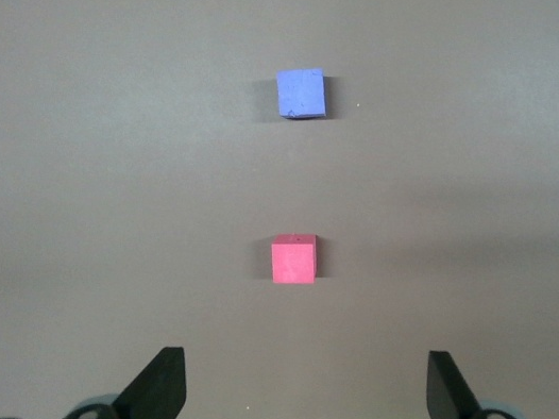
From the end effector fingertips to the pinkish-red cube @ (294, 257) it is 43 centimetres.
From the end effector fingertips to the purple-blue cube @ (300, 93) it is 45 centimetres.
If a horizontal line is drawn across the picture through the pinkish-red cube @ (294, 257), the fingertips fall below it.
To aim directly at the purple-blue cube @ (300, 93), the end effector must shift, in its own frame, up.
